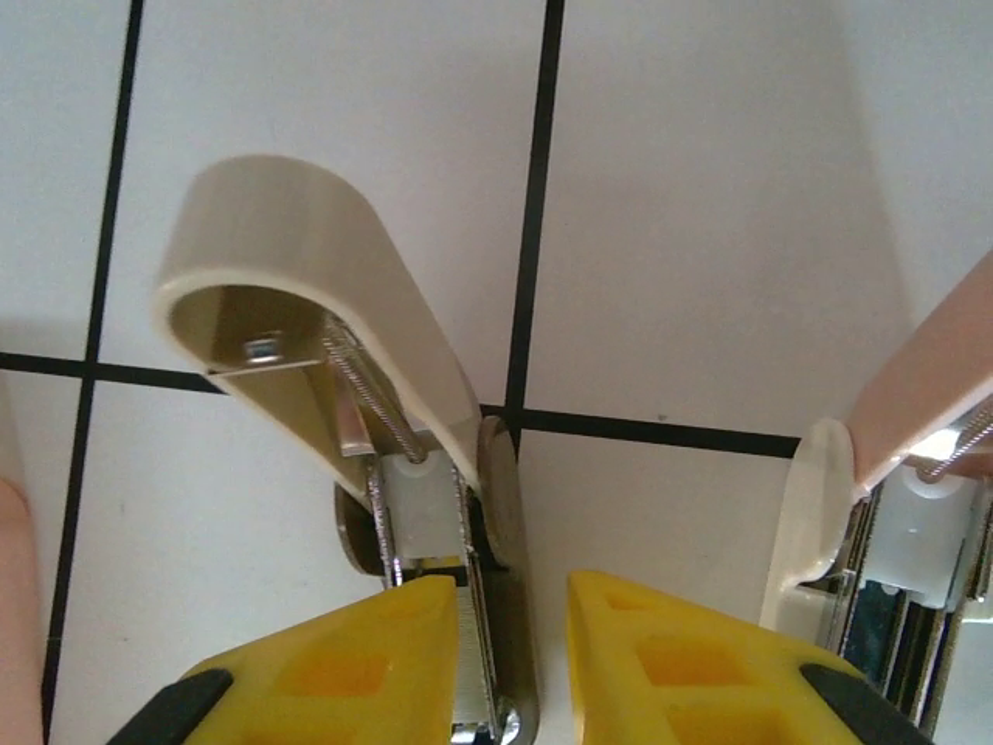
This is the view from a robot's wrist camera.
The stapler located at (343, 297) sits 0.06 metres from the gripper's fingertips.
